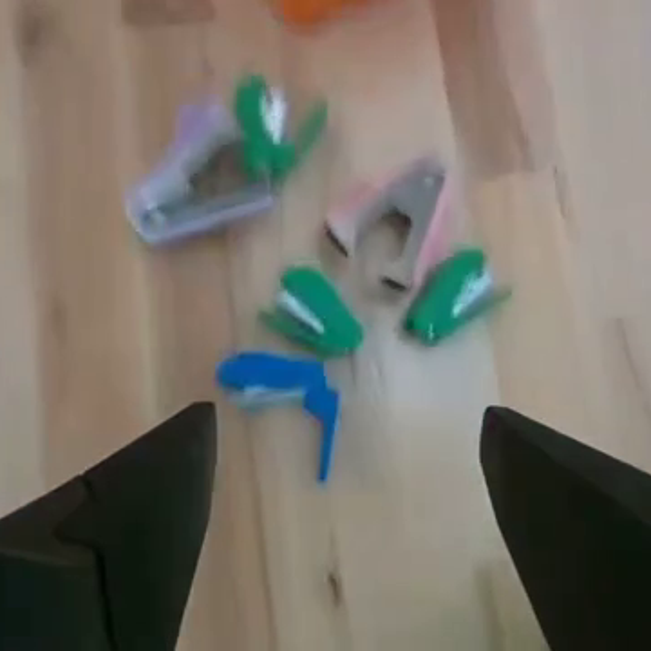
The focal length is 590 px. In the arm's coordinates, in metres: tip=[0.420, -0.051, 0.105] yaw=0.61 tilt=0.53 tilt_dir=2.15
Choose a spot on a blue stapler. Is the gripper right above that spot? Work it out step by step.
Blue stapler: pixel (264, 378)
Going straight down, the gripper lands at: (317, 427)
Gap right in the picture ~ -0.020 m
Gap up in the picture ~ 0.017 m
Picture right, in the arm's axes = (cos(yaw), sin(yaw)) = (cos(0.61), sin(0.61)) = (0.820, 0.573)
Picture up, in the arm's axes = (-sin(yaw), cos(yaw)) = (-0.573, 0.820)
Move = gap right * picture right + gap up * picture up = -0.020 * (0.820, 0.573) + 0.017 * (-0.573, 0.820) = (-0.026, 0.002) m
Goal = tip + move = (0.420, -0.051) + (-0.026, 0.002) = (0.394, -0.049) m
Length of the move = sqrt((-0.026)**2 + 0.002**2) = 0.026 m
Lined up (within 0.02 m)? 0.026 >= 0.02, so no
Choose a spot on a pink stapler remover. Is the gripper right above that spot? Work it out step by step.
Pink stapler remover: pixel (409, 196)
Going straight down, the gripper lands at: (317, 427)
Gap right in the picture ~ 0.034 m
Gap up in the picture ~ 0.086 m
Picture right, in the arm's axes = (cos(yaw), sin(yaw)) = (cos(0.61), sin(0.61)) = (0.820, 0.573)
Picture up, in the arm's axes = (-sin(yaw), cos(yaw)) = (-0.573, 0.820)
Move = gap right * picture right + gap up * picture up = 0.034 * (0.820, 0.573) + 0.086 * (-0.573, 0.820) = (-0.021, 0.090) m
Goal = tip + move = (0.420, -0.051) + (-0.021, 0.090) = (0.399, 0.039) m
Length of the move = sqrt((-0.021)**2 + 0.090**2) = 0.092 m
Lined up (within 0.02 m)? 0.092 >= 0.02, so no
